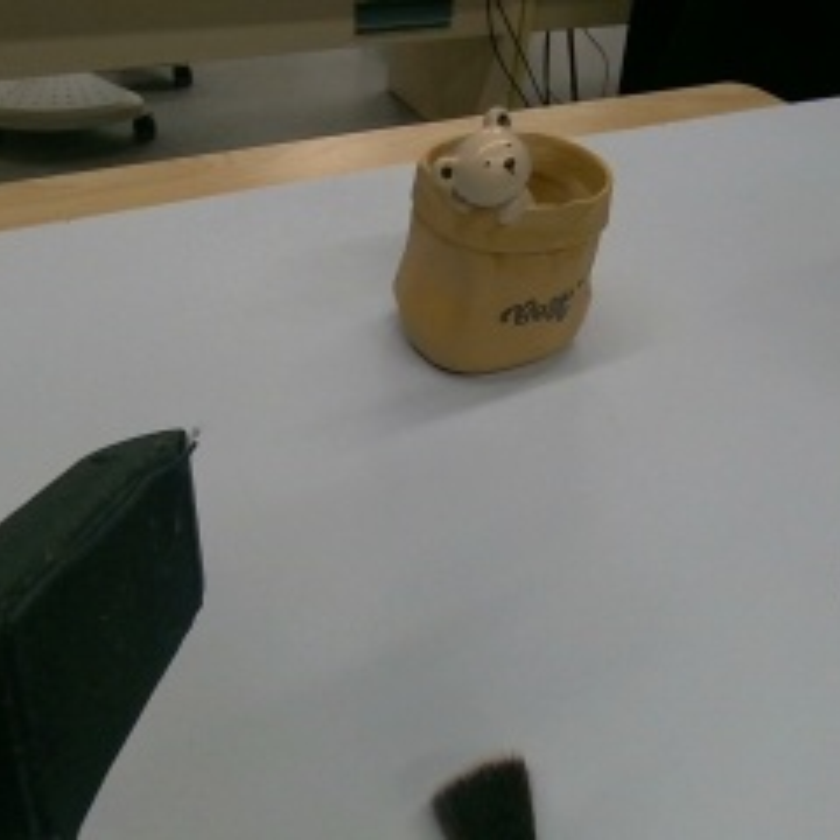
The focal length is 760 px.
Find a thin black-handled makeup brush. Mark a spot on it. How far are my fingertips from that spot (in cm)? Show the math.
Where the fingertips would meet: pixel (513, 470), depth ≈ 11.4 cm
Thin black-handled makeup brush: pixel (481, 803), depth ≈ 19.1 cm
Ahead = object depth - fingertip depth = 19.1 - 11.4 = 7.7 cm
Right of the fingertips ≈ -0.1 cm
Down from the fingertips ≈ 9.0 cm
Straight-line distance = sqrt(ahead^2 + right^2 + down^2) = sqrt(7.7^2 + (-0.1)^2 + 9.0^2) = 11.8 cm
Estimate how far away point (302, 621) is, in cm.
23.2
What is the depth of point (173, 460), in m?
0.085
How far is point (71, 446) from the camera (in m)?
0.276
